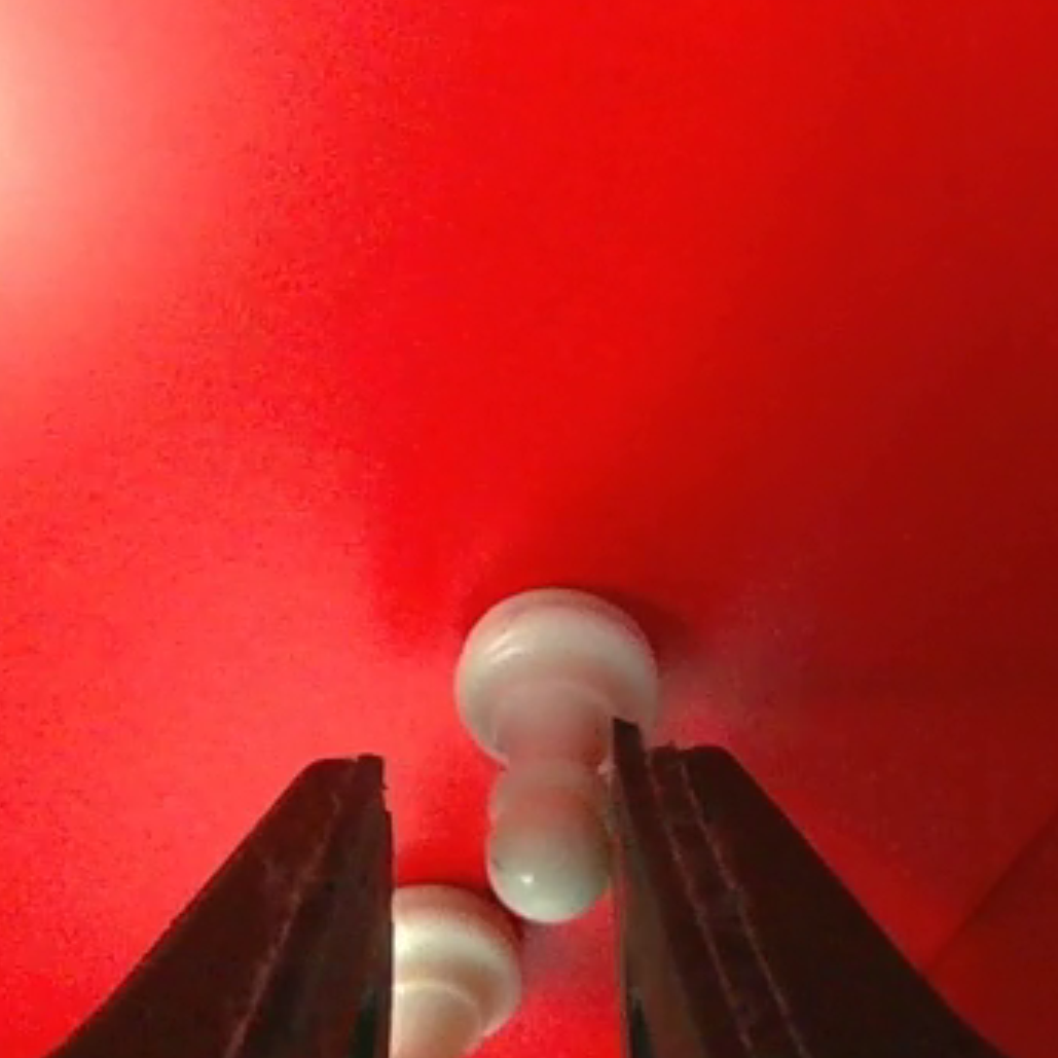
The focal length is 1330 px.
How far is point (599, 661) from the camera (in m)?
0.10
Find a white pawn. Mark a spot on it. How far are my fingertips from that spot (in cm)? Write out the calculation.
Where the fingertips would meet: at (529, 828), depth ≈ 9.5 cm
White pawn: at (556, 677), depth ≈ 10.1 cm
Ahead = object depth − fingertip depth = 10.1 − 9.5 = 0.6 cm
Right of the fingertips ≈ 0.2 cm
Down from the fingertips ≈ -0.9 cm
Distance = √(ahead² + right² + down²) = √(0.6² + 0.2² + (-0.9)²) = 1.1 cm
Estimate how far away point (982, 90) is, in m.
0.09
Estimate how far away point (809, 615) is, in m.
0.10
